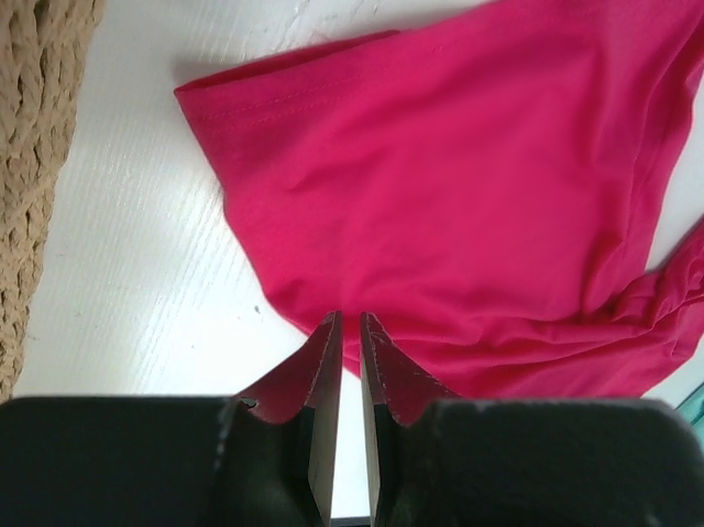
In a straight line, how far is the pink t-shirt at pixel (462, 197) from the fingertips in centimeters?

Around 15.2 centimetres

